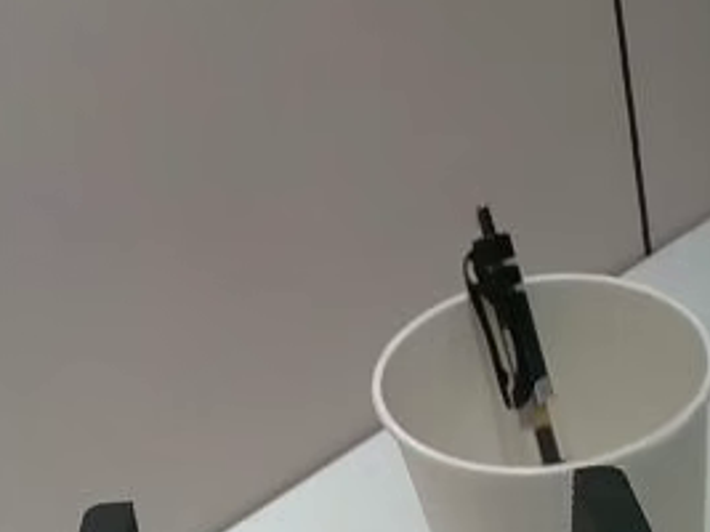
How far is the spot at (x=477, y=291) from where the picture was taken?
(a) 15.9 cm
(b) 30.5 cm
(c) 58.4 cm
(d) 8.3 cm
b
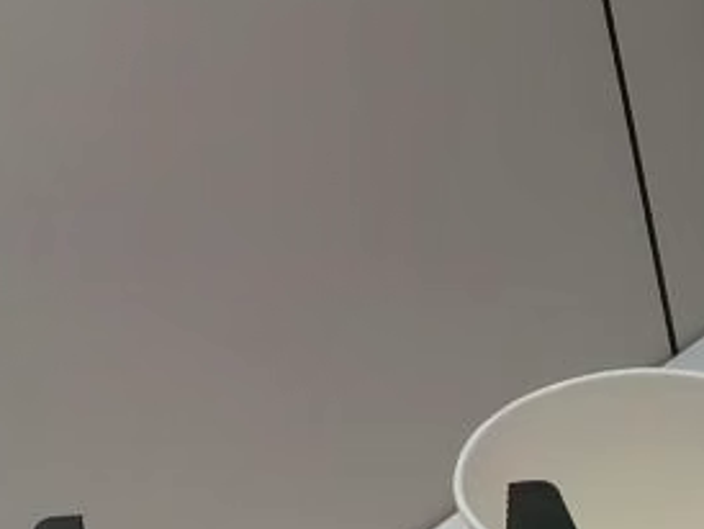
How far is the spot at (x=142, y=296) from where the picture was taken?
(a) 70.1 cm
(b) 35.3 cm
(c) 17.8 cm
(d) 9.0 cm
b
